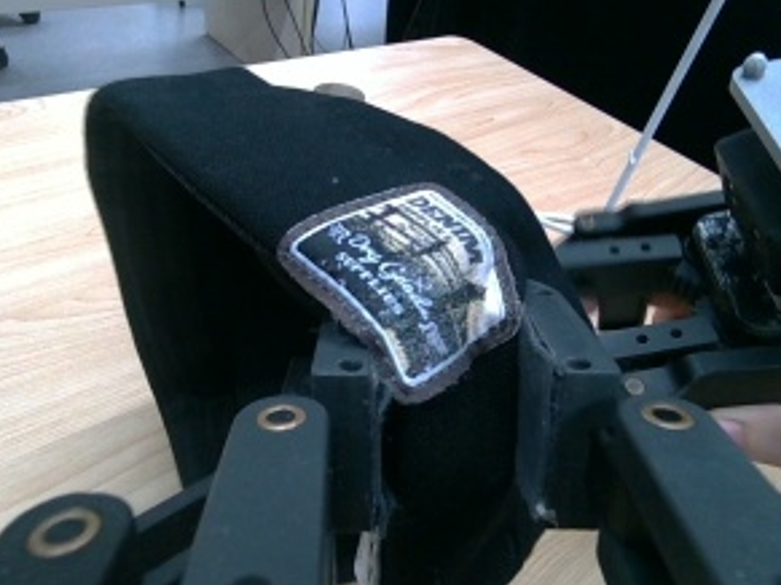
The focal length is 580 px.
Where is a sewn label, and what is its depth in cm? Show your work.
Pixel: (398, 258)
Endpoints: (349, 202), (478, 353)
Size in the image = √((478 - 349)² + (353 - 202)²) = 199 px
Real size ≈ 3.3 cm
Distance = focal length × real size / size in the image = 580 × 3.3 / 199 = 9.6 cm
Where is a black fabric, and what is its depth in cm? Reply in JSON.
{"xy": [229, 154], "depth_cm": 11.1}
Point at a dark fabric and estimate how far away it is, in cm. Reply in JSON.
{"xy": [597, 28], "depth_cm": 117.0}
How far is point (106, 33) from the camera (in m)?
1.887
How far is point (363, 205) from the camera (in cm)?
9.8
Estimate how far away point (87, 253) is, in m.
0.344
